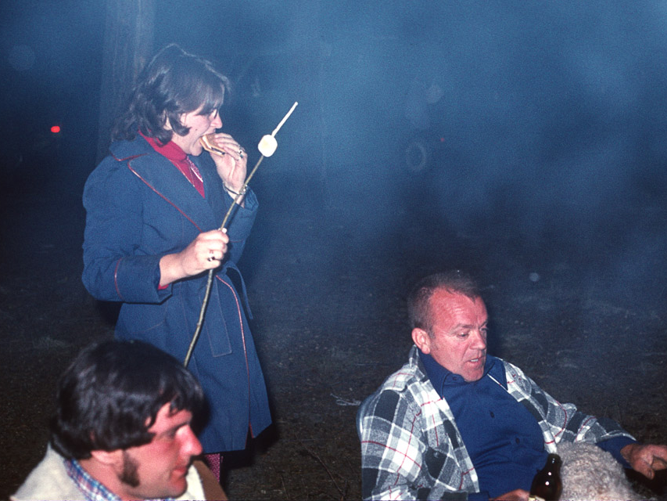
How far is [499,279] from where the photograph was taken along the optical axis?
8.05 metres

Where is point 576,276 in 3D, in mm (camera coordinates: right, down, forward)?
(2734, 295, 8091)

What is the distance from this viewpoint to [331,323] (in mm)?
6852

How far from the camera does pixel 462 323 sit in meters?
2.56

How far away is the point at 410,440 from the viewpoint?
93.7 inches

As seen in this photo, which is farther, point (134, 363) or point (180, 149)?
point (180, 149)

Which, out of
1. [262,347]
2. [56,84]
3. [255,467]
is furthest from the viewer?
[56,84]

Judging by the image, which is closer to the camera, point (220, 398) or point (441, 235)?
point (220, 398)

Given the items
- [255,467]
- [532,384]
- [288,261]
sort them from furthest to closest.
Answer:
[288,261]
[255,467]
[532,384]

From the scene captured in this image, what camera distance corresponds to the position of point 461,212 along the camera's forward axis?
38.1 feet

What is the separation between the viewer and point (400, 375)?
2.51m

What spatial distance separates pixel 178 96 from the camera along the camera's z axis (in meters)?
2.48

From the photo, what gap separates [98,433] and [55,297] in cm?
641

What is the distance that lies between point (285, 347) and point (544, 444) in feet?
12.7

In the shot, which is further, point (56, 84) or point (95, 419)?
point (56, 84)

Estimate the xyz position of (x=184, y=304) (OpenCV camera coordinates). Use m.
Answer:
(-0.54, 0.19, 2.57)

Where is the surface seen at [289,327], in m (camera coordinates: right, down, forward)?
(-0.42, 0.73, 6.79)

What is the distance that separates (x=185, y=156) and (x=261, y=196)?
1066cm

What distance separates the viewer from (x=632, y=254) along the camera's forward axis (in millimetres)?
9039

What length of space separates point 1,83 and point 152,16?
32.7 feet

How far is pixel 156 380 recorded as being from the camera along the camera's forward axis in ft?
5.37

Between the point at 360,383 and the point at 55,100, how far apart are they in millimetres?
12905

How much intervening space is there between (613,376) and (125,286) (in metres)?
4.46
